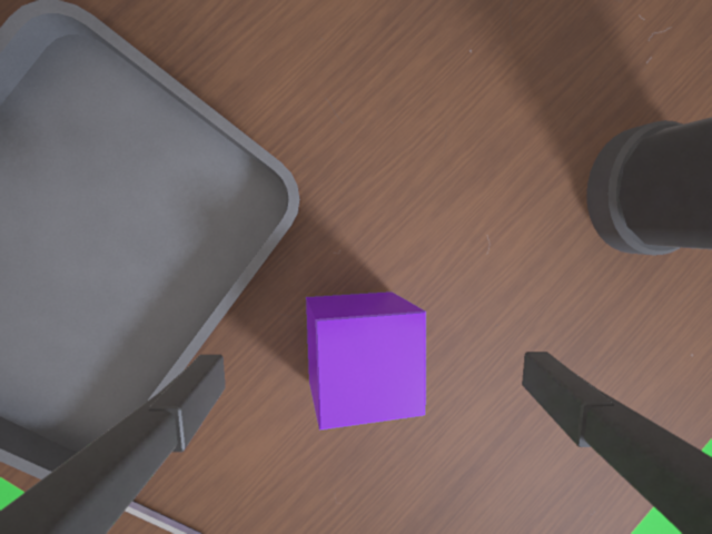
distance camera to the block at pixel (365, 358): 17.4 cm
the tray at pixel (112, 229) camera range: 19.0 cm
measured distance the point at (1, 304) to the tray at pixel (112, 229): 6.5 cm
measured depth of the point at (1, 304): 18.3 cm
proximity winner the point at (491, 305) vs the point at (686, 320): the point at (491, 305)
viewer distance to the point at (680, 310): 28.4 cm
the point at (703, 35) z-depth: 26.0 cm
